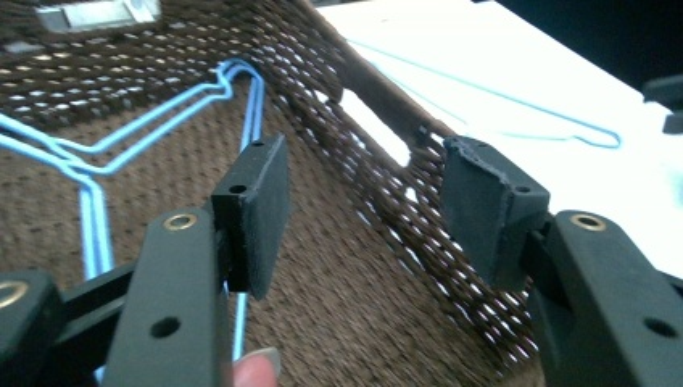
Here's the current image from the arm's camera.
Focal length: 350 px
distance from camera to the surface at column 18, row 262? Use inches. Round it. roughly 9 inches
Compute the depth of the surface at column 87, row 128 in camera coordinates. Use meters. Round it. roughly 0.29 meters
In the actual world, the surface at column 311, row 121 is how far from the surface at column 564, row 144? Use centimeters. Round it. roughly 32 centimeters
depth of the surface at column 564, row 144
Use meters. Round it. roughly 0.42 meters
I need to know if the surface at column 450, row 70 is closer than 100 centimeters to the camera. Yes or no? yes
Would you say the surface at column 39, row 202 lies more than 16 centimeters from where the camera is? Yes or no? yes
